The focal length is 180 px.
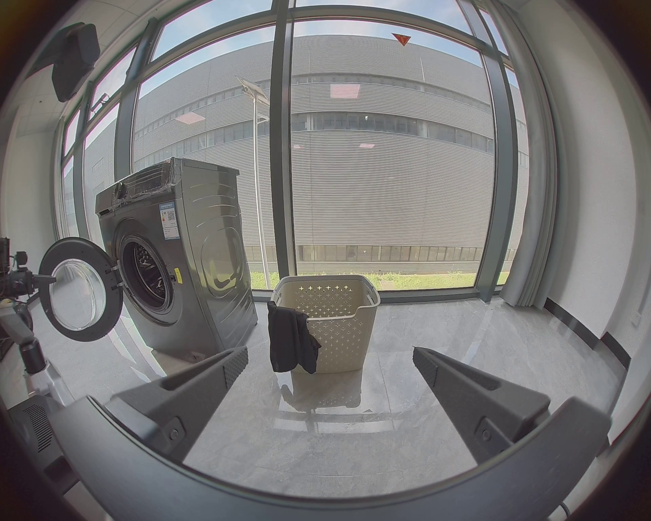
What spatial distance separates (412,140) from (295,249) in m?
0.98

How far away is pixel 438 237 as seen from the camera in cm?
106.0

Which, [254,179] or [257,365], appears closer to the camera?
[257,365]

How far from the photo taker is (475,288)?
1164mm

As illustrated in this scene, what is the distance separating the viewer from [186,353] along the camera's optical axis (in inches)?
23.94

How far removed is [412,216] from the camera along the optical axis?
3.313ft

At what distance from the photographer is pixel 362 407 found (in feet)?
1.69

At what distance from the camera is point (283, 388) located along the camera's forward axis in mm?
594

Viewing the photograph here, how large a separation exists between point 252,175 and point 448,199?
1.24 m

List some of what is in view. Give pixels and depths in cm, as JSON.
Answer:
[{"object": "basket", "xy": [340, 319], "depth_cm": 55.4}]

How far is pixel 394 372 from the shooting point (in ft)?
2.12

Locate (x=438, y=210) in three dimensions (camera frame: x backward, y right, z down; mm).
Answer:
(-997, 723, -317)

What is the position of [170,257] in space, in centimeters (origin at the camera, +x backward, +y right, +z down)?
(-44.4, -49.0, -0.8)

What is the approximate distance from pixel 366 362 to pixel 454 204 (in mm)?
1100

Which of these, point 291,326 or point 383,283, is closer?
point 291,326

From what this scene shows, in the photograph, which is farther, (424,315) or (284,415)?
(424,315)

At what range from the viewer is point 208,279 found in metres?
0.55

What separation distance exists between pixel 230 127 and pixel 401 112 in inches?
41.57
